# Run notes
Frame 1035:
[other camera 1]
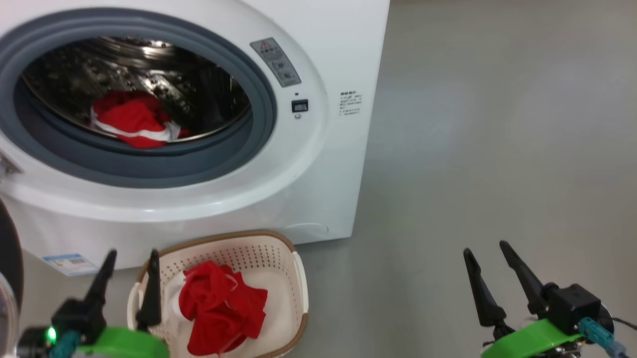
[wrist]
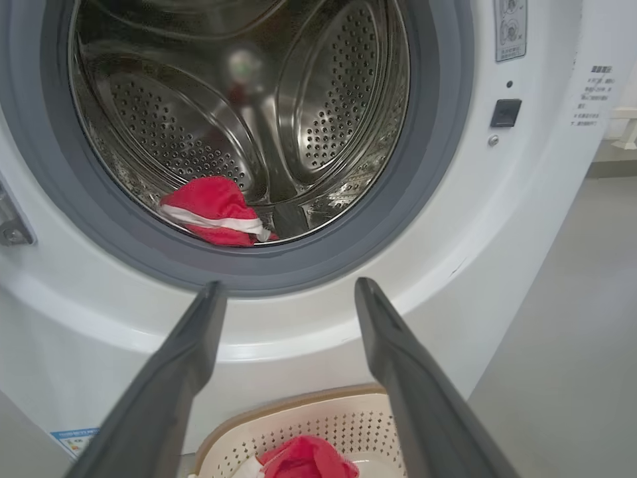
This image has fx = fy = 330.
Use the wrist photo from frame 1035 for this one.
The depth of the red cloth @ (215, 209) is 35.7 cm.
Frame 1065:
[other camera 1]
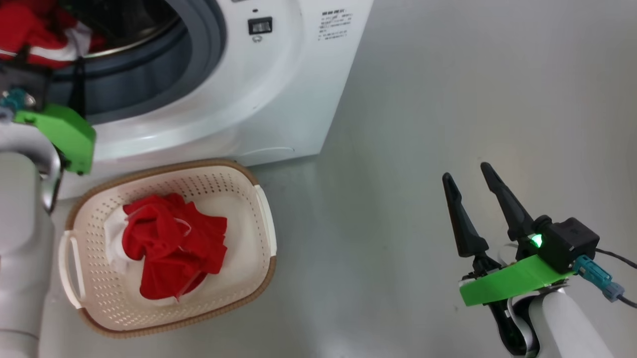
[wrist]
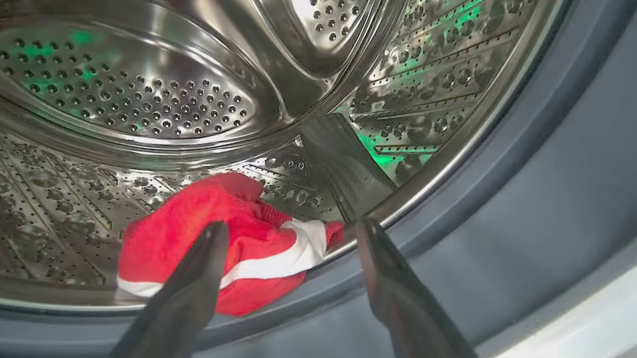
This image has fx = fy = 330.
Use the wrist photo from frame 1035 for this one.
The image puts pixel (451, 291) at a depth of 36.3 cm.
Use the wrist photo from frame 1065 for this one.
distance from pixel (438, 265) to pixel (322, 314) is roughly 6.4 cm
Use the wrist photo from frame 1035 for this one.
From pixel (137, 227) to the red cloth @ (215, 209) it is 8.6 cm.
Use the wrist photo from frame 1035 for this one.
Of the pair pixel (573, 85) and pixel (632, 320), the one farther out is pixel (632, 320).
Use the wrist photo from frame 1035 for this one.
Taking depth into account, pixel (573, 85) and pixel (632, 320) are 75.5 cm apart.
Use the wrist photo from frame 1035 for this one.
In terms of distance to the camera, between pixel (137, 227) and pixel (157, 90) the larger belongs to pixel (157, 90).
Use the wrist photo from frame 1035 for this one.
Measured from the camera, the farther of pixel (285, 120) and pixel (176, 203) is pixel (285, 120).
